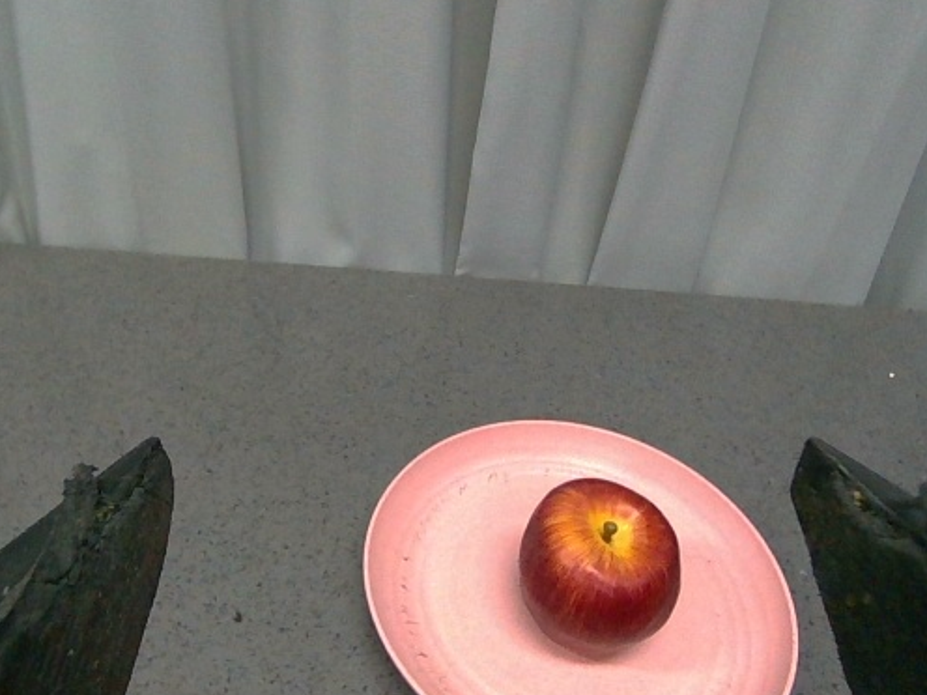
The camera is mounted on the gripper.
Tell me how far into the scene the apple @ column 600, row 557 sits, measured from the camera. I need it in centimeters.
Looks like 34.6 centimeters.
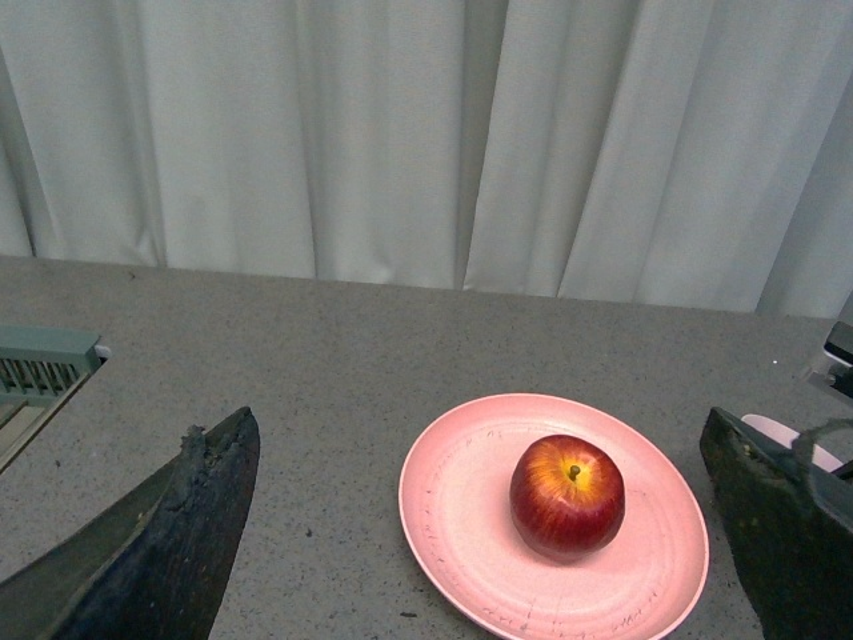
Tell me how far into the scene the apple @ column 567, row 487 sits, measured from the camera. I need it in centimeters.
Looks like 34.8 centimeters.
